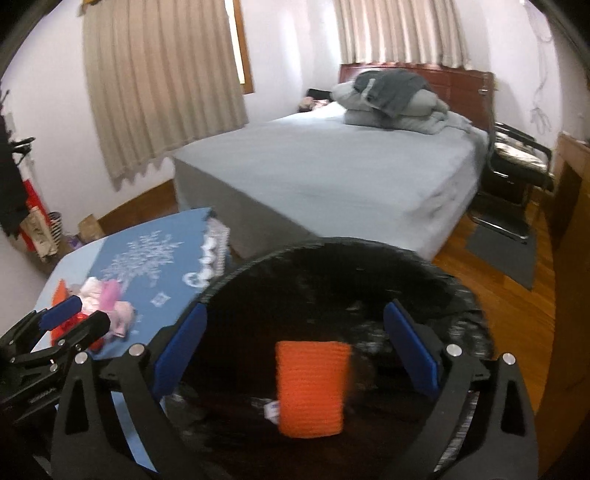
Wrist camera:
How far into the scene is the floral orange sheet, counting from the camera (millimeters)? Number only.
floral orange sheet not visible
